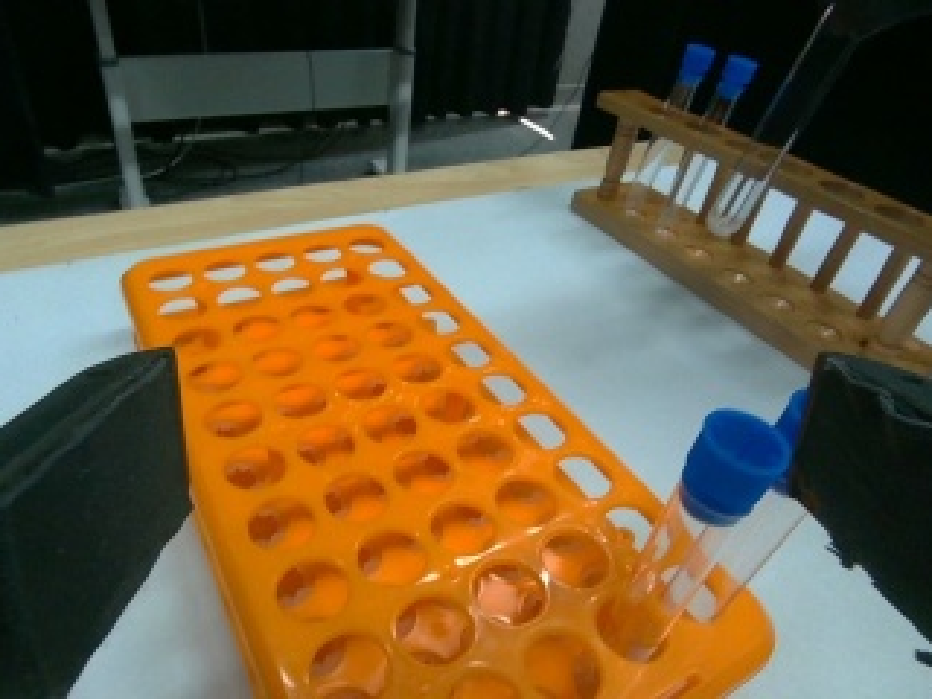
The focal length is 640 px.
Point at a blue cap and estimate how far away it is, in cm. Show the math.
Pixel: (738, 452)
Edge pixels: (706, 522), (757, 421)
Size in the image = sqrt((757 - 706)^2 + (522 - 421)^2) = 113 px
Physical size: about 2.2 cm
Distance = focal length * physical size / size in the image = 640 * 2.2 / 113 = 12.5 cm
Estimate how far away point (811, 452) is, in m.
0.086
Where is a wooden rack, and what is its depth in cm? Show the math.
Pixel: (776, 298)
Edge pixels: (743, 323), (810, 168)
Size in the image = sqrt((810 - 743)^2 + (323 - 168)^2) = 169 px
Physical size: about 8.9 cm
Distance = focal length * physical size / size in the image = 640 * 8.9 / 169 = 33.7 cm
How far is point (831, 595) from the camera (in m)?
0.229
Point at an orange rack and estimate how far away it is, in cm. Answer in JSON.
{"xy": [426, 516], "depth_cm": 17.9}
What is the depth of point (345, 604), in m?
0.157
